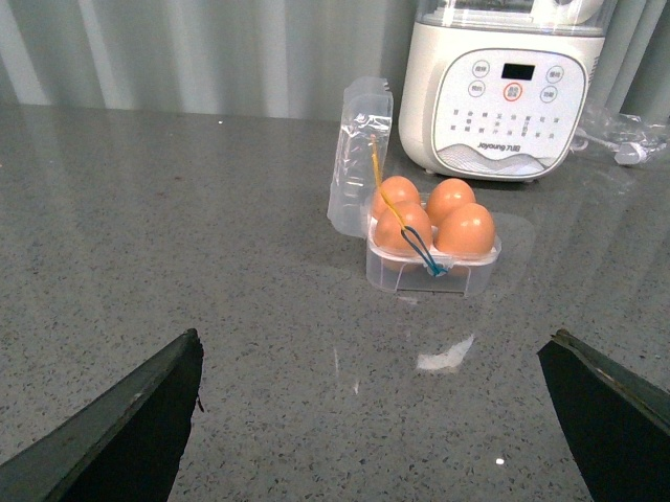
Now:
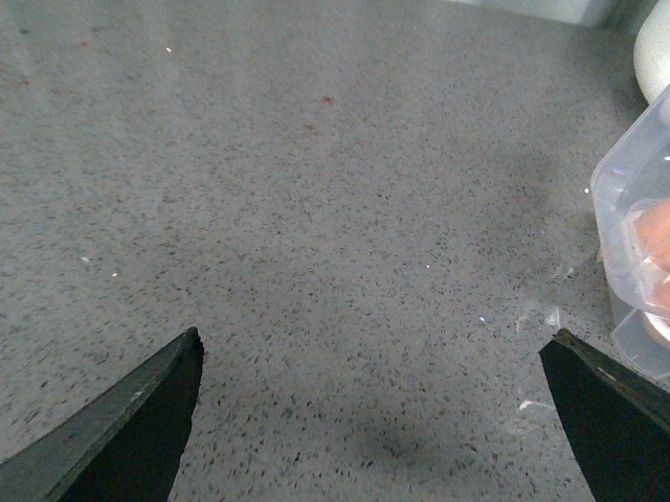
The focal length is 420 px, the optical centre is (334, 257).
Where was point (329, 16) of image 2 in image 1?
[186, 132]
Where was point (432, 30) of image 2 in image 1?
[267, 134]
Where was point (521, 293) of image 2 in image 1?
[306, 262]
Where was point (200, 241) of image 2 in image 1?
[60, 264]
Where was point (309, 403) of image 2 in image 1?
[135, 338]
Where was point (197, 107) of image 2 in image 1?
[68, 191]
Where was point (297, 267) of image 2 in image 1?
[138, 268]
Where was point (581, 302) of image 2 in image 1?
[348, 262]
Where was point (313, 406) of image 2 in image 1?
[138, 339]
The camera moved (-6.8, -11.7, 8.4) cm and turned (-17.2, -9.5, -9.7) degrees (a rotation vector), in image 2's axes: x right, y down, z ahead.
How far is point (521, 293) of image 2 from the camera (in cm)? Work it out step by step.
Same point in image 1: (306, 262)
Lens distortion: small
Corrected for the turn = (306, 262) rotated by (17.2, 9.5, 9.7) degrees = (387, 134)
Shift in y = 134 - 293 = -159 px
Pixels from centre = 134 - 257 = -123 px
Depth = (focal length * move down - pixels from centre * move ahead) / shift = (420 * (-11.7) - (-123) * 8.4) / (-159) = (-4914 - (-1033.2)) / (-159) = -3880.8 / (-159) = 24.4 cm
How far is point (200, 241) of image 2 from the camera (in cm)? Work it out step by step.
Same point in image 1: (60, 264)
Lens distortion: small
Corrected for the turn = (60, 264) rotated by (17.2, 9.5, 9.7) degrees = (152, 100)
Shift in y = 100 - 241 = -141 px
Pixels from centre = 100 - 257 = -157 px
Depth = (focal length * move down - pixels from centre * move ahead) / shift = (420 * (-11.7) - (-157) * 8.4) / (-141) = (-4914 - (-1318.8)) / (-141) = -3595.2 / (-141) = 25.5 cm
